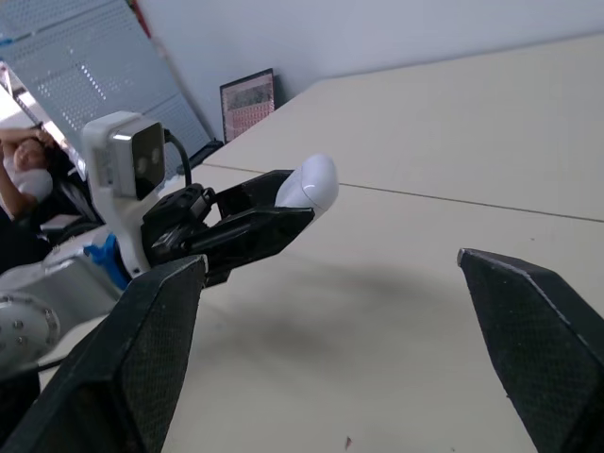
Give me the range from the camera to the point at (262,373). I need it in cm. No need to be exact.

29 centimeters

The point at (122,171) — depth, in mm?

201 millimeters

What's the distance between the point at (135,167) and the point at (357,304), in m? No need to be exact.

0.20 meters

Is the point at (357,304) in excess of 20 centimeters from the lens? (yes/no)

yes

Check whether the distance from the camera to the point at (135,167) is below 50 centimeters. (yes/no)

yes

